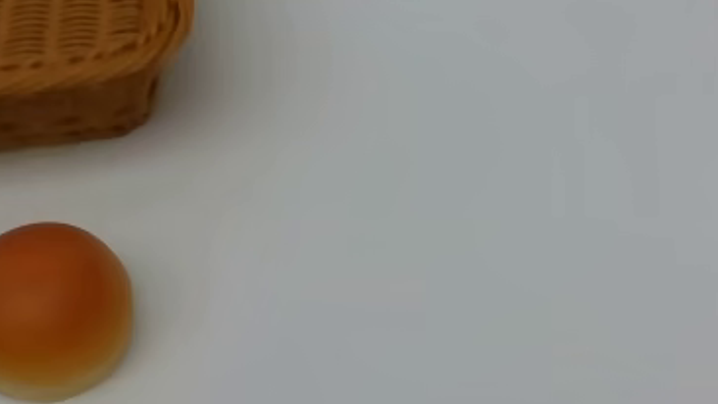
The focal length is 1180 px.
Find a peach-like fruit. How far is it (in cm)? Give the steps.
Pixel: (42, 308)
Edge pixels: (43, 224), (43, 401)
Size in pixels = 401 − 224 = 177 px
Actual size ≈ 6.5 cm
Depth = focal length × actual size ÷ size in pixels = 1180 × 6.5 ÷ 177 = 43.3 cm
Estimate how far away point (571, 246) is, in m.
0.48
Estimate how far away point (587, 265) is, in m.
0.47
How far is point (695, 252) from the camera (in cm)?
47.0
